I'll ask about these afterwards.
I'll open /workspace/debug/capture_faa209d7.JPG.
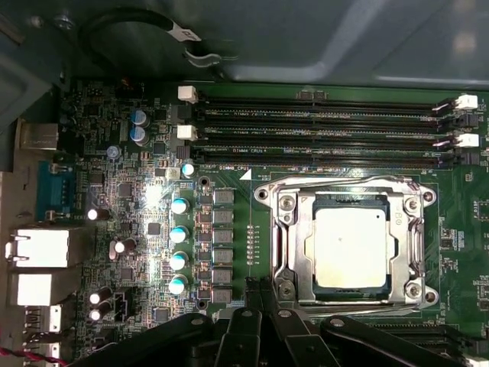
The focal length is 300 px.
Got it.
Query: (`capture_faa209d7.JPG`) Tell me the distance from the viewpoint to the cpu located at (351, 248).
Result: 0.163 m
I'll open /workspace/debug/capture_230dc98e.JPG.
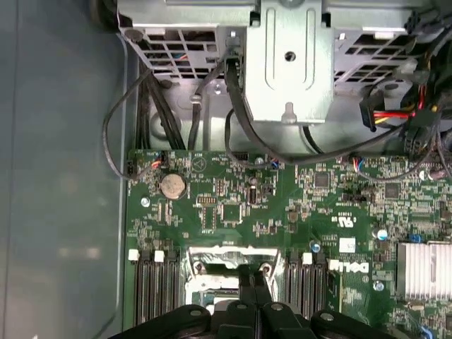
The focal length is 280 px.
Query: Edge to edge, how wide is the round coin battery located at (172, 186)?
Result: 0.021 m
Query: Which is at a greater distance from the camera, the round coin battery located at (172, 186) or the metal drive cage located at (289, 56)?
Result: the round coin battery
